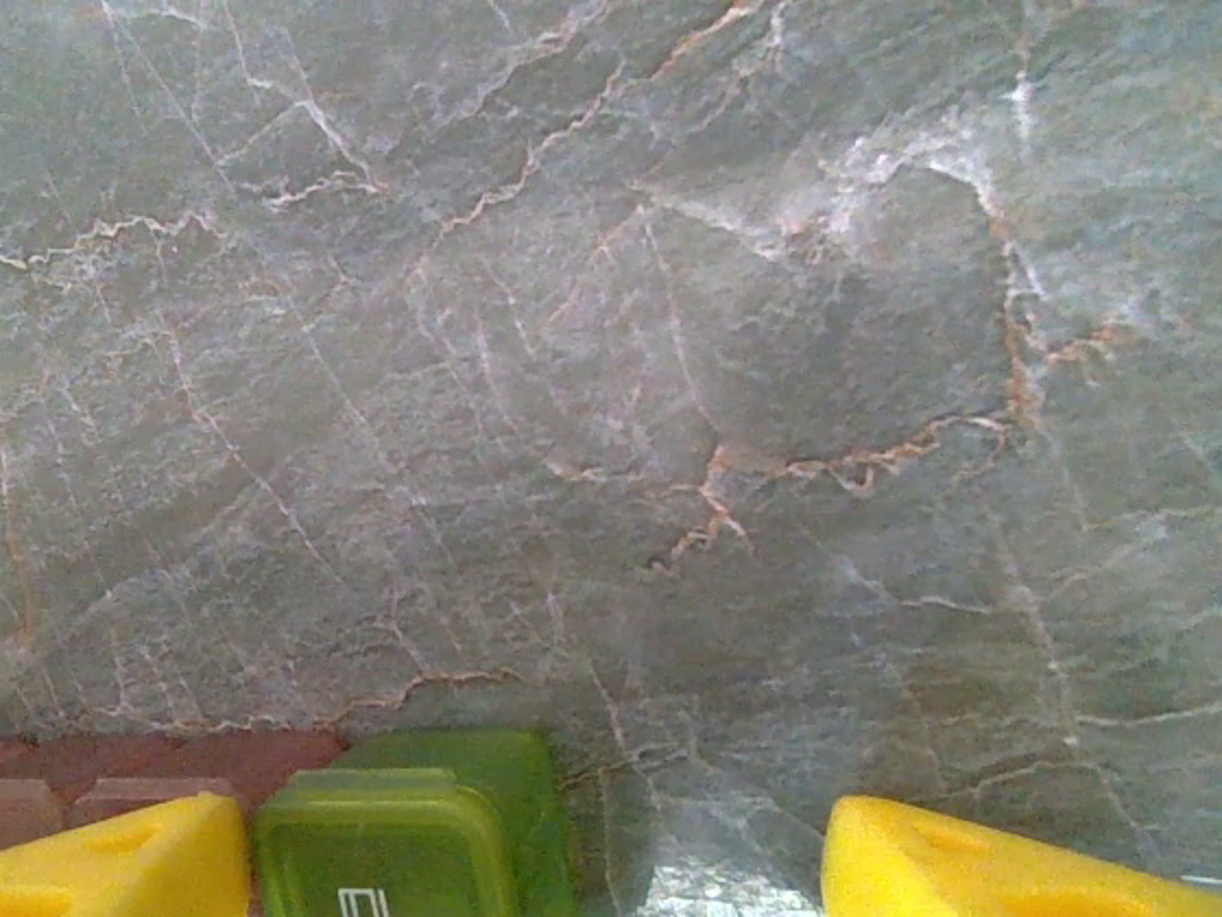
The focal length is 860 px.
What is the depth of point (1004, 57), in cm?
7.7
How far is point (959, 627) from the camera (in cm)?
8.6
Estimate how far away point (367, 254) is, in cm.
10.2
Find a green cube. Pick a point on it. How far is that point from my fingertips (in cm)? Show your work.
Where the fingertips would meet: at (535, 837), depth: about 9.3 cm
Green cube: at (415, 856), depth: about 8.5 cm
Ahead = object depth - fingertip depth = 8.5 - 9.3 = -0.8 cm
Right of the fingertips: about -1.2 cm
Down from the fingertips: about -0.1 cm
Total distance = sqrt(ahead^2 + right^2 + down^2) = sqrt((-0.8)^2 + (-1.2)^2 + (-0.1)^2) = 1.4 cm
